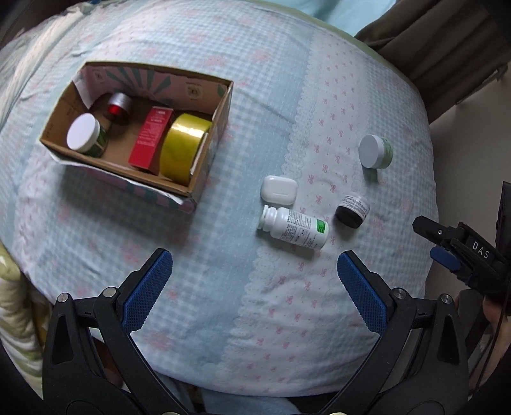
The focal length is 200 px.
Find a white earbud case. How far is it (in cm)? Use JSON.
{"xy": [278, 190], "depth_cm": 29.6}
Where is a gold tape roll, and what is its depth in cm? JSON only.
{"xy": [182, 147], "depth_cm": 20.8}
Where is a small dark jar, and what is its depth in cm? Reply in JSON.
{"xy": [352, 211], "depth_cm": 28.2}
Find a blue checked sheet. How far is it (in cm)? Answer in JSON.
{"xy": [255, 64], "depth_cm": 34.4}
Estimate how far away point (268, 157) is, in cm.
31.5
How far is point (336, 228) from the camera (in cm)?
31.5
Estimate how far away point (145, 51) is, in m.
0.31
